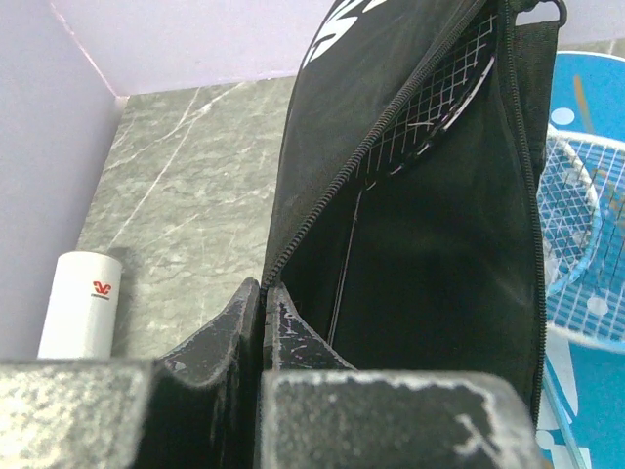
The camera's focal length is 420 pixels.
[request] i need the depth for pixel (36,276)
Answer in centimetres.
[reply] 47.0 centimetres
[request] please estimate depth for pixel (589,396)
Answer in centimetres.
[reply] 33.1 centimetres
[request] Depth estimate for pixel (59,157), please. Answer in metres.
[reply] 0.509 metres
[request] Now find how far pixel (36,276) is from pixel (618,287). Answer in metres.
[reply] 0.586 metres
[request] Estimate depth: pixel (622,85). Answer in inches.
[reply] 17.4 inches
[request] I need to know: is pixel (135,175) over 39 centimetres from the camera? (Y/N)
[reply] Y
